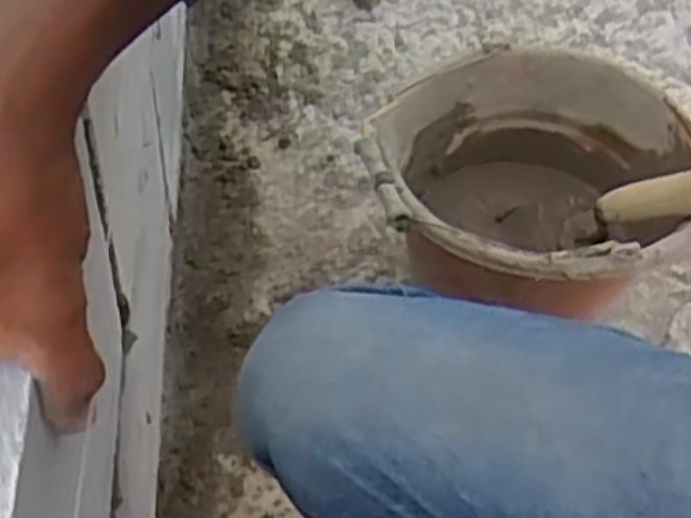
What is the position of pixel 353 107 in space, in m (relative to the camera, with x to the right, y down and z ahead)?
(0.009, -0.182, 1.153)

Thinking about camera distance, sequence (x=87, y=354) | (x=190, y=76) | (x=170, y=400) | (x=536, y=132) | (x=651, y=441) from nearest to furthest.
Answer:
1. (x=87, y=354)
2. (x=651, y=441)
3. (x=170, y=400)
4. (x=536, y=132)
5. (x=190, y=76)

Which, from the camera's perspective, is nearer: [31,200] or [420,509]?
[31,200]

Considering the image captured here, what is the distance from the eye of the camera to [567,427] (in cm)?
47.1

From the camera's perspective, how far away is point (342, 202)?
103.6 cm

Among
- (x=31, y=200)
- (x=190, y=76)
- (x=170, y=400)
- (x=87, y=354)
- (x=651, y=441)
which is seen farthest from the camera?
(x=190, y=76)

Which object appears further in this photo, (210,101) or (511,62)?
(210,101)

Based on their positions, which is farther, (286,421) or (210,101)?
(210,101)

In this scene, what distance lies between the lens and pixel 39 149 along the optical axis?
12.59 inches

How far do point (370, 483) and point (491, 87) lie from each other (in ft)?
1.73

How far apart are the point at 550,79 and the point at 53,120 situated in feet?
2.22

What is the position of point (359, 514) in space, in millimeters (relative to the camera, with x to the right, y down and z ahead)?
(7, 136, 511)

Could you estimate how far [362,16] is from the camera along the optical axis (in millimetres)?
1268

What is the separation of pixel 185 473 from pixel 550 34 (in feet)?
2.55

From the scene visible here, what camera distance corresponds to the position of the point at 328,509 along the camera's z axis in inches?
20.46

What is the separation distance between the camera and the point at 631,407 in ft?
1.57

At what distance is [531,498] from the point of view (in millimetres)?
472

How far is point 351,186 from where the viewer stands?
1050 mm

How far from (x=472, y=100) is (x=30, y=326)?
2.161 ft

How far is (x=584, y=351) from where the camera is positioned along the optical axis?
0.51m

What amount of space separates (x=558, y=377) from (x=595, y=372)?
0.02 metres

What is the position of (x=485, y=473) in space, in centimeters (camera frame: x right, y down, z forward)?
(7.0, 10.8, 47.6)

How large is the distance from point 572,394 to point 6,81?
307 mm
